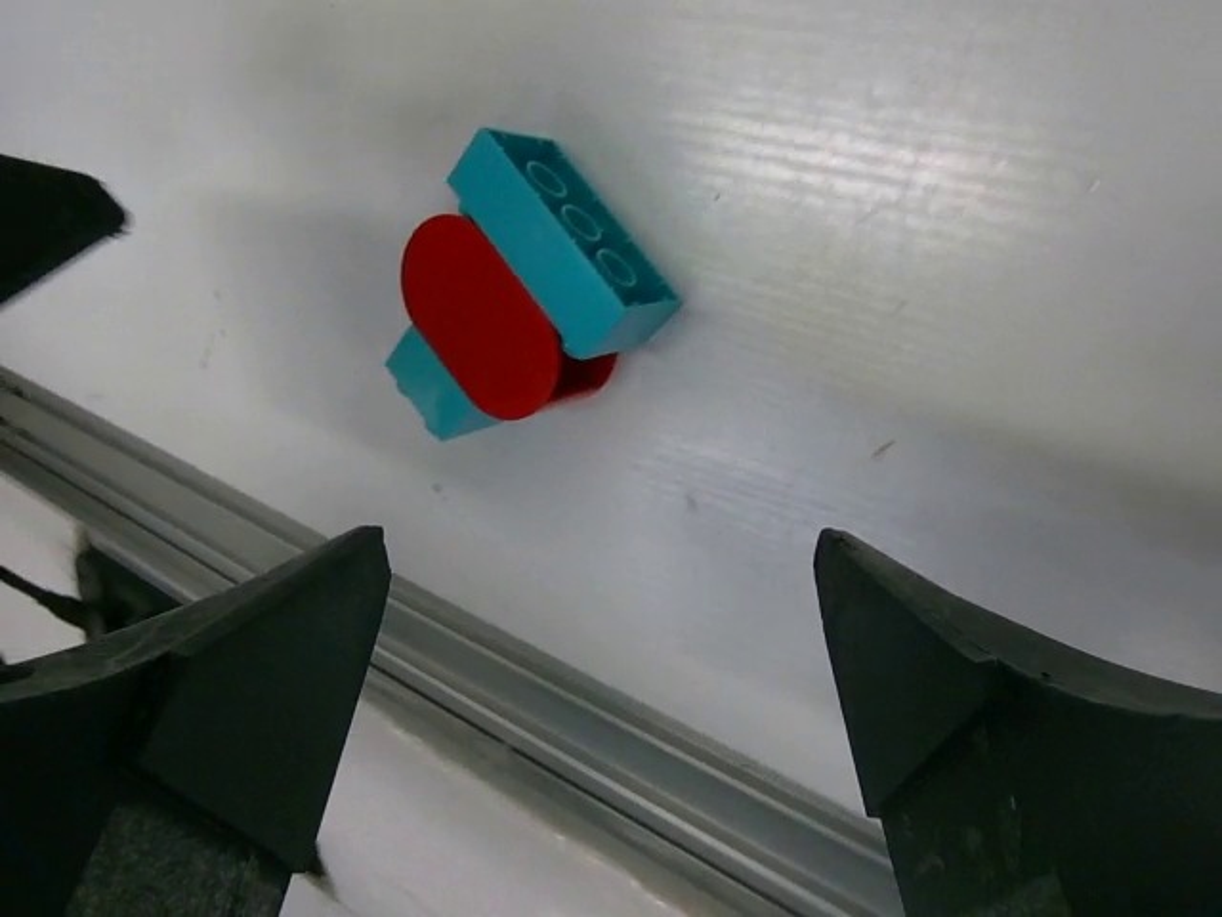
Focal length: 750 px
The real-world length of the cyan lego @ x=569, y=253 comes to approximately 6.9 cm.
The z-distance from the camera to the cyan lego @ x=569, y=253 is 18.8 cm.
